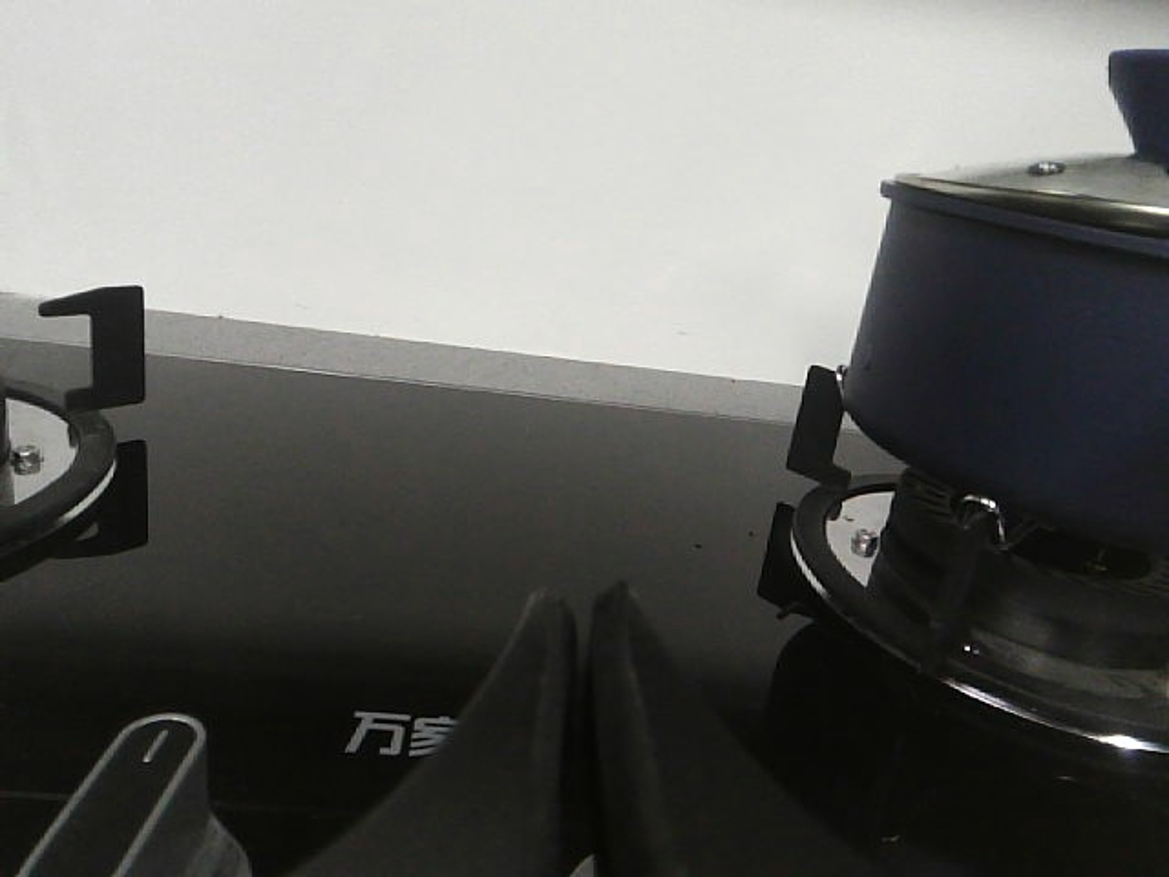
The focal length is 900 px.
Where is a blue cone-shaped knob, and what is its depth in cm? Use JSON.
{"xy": [1138, 72], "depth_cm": 27.2}
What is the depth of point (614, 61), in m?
0.520
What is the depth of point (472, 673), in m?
0.268
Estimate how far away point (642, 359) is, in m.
0.583
